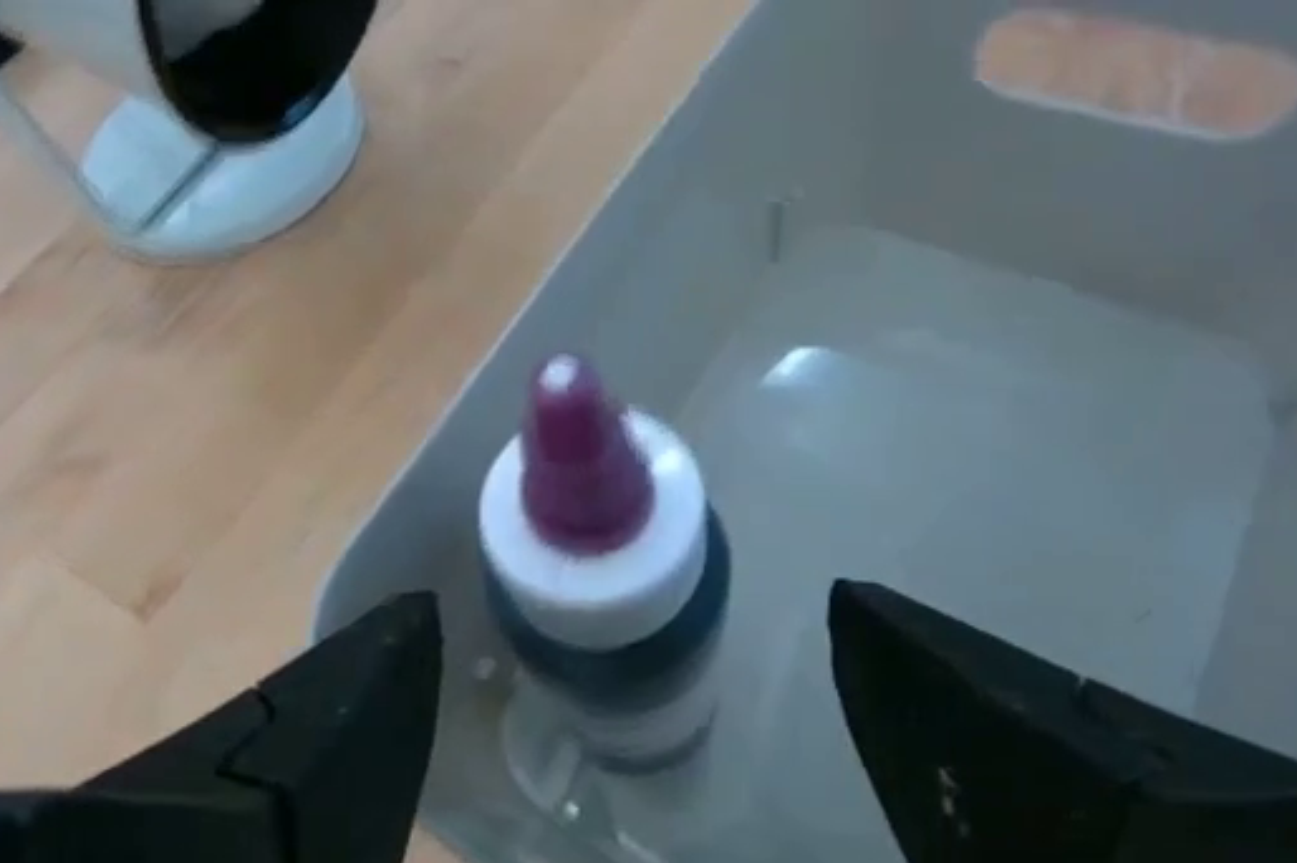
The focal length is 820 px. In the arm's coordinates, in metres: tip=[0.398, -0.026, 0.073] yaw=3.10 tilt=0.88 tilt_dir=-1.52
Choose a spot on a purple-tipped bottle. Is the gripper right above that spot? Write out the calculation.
Purple-tipped bottle: at (594, 569)
Spot straight below the gripper: (629, 605)
Error right in the picture ≈ -0.003 m
Error up in the picture ≈ -0.001 m
Picture right, in the arm's axes = (cos(yaw), sin(yaw)) = (cos(3.10), sin(3.10)) = (-0.999, 0.042)
Picture up, in the arm's axes = (-sin(yaw), cos(yaw)) = (-0.042, -0.999)
Move = error right × picture right + error up × picture up = -0.003 × (-0.999, 0.042) + (-0.001) × (-0.042, -0.999) = (0.003, 0.001) m
Target = tip + move = (0.398, -0.026) + (0.003, 0.001) = (0.401, -0.025) m
Length of the move = √(0.003² + 0.001²) = 0.003 m
Lined up (within 0.02 m)? 0.003 < 0.02, so yes
